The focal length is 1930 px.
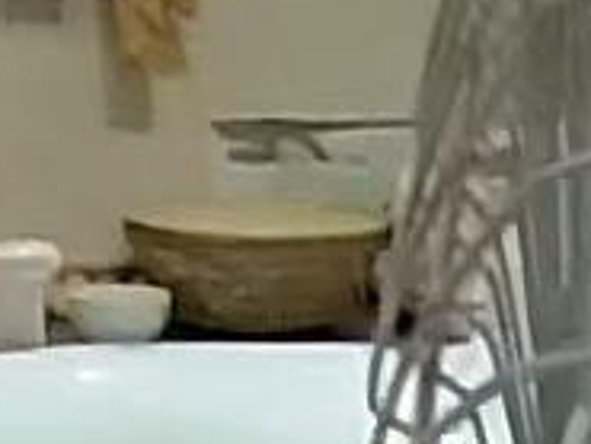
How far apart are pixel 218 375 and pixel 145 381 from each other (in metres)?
0.012

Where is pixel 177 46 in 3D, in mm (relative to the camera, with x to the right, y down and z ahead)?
(-180, -267, 2957)

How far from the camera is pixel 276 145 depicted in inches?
115.52

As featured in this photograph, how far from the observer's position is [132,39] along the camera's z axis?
286.1cm

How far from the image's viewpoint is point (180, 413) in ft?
1.051

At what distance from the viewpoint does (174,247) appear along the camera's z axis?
2.708m

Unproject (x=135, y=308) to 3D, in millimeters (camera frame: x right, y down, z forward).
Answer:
(-211, 114, 2553)

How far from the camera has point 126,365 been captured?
0.323 metres

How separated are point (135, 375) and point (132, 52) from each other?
260.1cm

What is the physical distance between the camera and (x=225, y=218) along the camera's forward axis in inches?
102.05

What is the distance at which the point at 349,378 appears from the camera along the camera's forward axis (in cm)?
31.6

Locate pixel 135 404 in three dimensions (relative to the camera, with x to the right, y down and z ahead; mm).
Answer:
(-27, 30, 320)

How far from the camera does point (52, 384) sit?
0.320 m

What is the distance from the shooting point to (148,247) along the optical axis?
2797 mm
